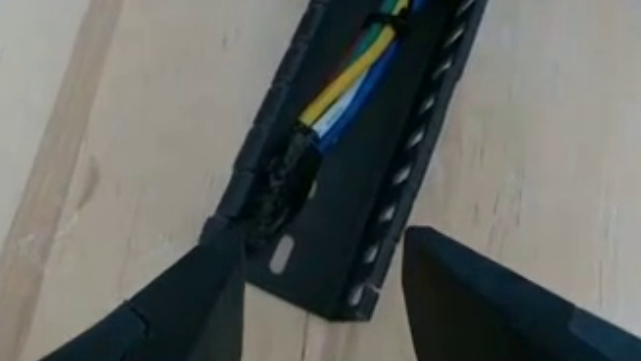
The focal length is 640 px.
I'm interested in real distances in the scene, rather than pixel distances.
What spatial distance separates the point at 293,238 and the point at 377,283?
0.032 meters

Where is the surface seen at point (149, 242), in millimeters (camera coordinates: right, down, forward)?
(-56, 20, 205)

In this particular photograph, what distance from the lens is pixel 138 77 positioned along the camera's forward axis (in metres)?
0.218

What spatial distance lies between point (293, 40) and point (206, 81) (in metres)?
0.037

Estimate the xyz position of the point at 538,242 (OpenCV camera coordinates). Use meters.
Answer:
(0.078, 0.022, 0.241)

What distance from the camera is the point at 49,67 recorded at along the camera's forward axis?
0.211m

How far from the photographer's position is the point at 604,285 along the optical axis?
0.797ft

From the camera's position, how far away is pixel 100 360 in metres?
0.061

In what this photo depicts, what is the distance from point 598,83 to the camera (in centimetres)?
26.5

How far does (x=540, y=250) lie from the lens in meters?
0.240

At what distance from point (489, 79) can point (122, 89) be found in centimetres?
13.9

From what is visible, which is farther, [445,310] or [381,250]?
[381,250]

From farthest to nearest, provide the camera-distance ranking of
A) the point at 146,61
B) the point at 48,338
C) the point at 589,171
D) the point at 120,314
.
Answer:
the point at 589,171, the point at 146,61, the point at 48,338, the point at 120,314

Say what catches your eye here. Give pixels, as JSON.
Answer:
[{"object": "cables", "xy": [404, 6]}]

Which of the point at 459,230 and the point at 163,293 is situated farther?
the point at 459,230

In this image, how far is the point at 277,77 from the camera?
0.229 meters

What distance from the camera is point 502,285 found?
0.279ft

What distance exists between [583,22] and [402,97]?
3.54 inches
